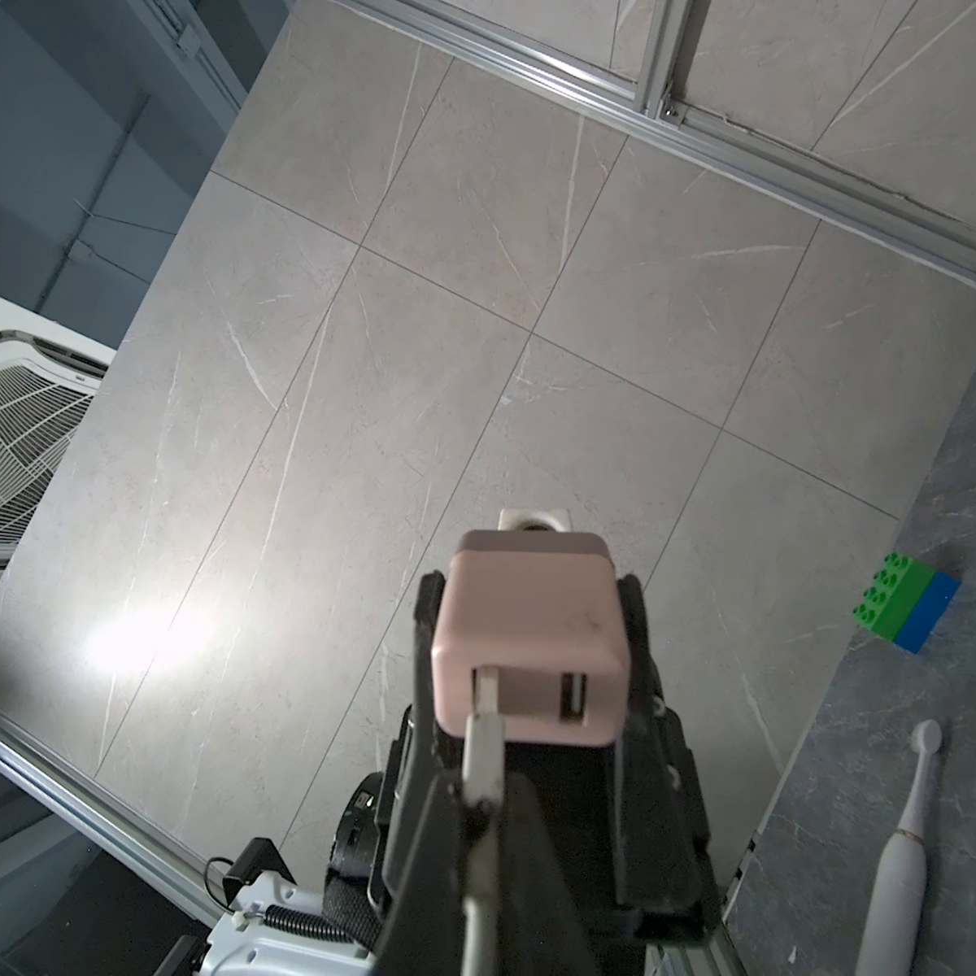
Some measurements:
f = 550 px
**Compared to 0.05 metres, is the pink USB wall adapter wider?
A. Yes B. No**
B. No

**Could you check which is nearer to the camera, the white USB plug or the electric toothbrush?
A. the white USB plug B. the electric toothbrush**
A. the white USB plug

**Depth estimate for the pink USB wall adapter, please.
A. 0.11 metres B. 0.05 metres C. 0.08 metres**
A. 0.11 metres

